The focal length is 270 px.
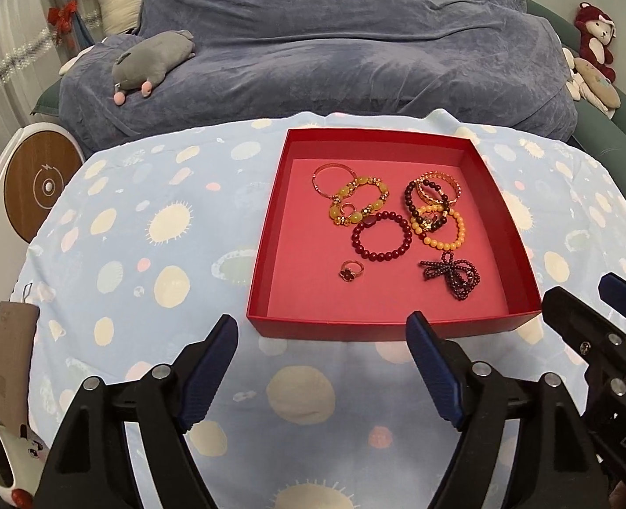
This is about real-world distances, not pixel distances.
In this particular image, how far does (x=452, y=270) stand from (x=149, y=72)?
43.25 inches

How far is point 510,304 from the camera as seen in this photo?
0.697 feet

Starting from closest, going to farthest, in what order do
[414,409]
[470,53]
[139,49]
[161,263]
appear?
1. [414,409]
2. [161,263]
3. [139,49]
4. [470,53]

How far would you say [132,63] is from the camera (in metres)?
0.638

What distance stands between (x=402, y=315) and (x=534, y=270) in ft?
0.588

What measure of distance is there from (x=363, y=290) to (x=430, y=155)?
0.701 feet

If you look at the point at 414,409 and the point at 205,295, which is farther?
the point at 205,295

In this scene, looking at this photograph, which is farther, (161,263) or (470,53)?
(470,53)

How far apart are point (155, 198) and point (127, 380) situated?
0.243 meters

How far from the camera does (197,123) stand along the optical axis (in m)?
0.789

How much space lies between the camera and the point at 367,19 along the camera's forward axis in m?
0.810

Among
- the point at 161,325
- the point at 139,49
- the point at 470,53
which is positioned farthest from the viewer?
the point at 470,53

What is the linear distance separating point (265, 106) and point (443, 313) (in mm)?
801

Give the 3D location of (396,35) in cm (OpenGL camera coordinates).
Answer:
(35.3, 93.0, -83.4)

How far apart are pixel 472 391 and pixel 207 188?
1.144 feet

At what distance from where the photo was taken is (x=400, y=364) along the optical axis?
20.3 cm

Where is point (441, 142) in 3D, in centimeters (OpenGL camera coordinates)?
(16.7, 14.4, -30.2)

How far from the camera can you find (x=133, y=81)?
0.684 m

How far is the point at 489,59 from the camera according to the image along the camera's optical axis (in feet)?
2.331

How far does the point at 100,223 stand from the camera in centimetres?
31.4

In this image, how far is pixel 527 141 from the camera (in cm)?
37.8

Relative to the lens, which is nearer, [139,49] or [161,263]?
[161,263]

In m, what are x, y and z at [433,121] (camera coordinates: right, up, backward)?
(0.206, 0.225, -0.389)
